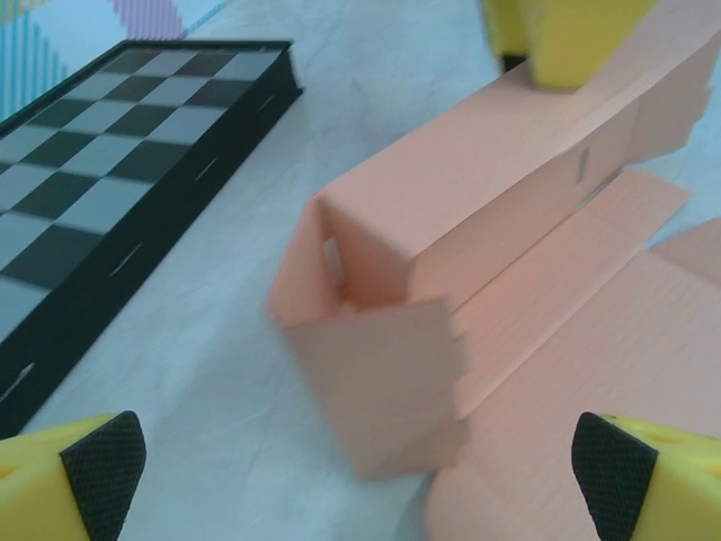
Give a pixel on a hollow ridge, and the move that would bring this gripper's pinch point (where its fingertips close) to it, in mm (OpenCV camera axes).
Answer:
(474, 169), offset (32, -63, 29)

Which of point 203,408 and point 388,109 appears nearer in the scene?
point 203,408

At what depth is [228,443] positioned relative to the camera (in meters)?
0.19

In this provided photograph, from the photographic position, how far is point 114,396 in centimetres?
21.0

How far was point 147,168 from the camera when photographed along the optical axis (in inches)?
10.29

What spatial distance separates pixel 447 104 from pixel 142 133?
0.22 m

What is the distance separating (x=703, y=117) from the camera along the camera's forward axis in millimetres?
276

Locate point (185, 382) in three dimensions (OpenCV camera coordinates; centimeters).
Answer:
(-8.0, 5.2, 20.9)

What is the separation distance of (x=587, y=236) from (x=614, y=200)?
33mm

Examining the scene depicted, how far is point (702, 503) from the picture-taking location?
2.38 inches

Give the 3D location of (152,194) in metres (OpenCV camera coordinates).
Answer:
(-0.114, -0.044, 0.248)

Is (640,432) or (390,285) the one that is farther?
(390,285)

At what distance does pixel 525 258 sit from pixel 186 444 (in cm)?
18.3

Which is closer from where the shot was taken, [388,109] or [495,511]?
[495,511]

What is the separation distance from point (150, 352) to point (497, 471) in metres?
0.17

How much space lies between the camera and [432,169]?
0.406 ft

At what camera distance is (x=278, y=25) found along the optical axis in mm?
490

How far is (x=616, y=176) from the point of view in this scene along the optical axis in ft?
0.83
